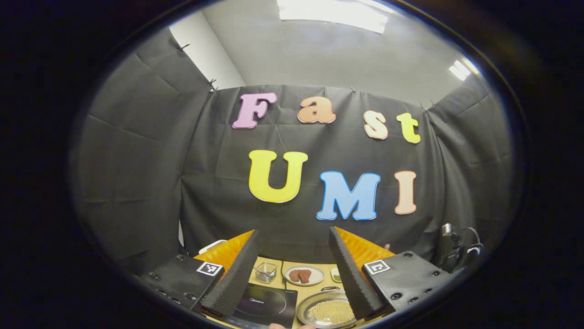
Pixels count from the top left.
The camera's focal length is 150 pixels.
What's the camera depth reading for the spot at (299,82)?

2340 mm

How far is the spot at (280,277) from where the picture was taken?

546 mm

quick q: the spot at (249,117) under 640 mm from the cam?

No

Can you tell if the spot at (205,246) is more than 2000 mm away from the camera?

No

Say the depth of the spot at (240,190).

813 mm

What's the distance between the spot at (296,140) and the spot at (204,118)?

805 mm

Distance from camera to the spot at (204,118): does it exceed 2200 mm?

No

